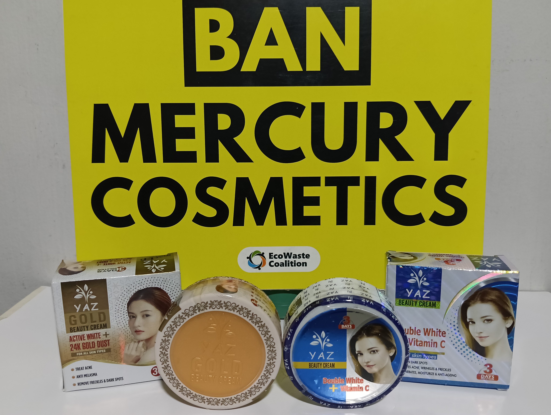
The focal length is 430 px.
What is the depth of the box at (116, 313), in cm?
26.0
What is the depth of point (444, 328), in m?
0.239
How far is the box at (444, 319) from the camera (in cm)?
25.3
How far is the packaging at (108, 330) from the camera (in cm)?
26.0
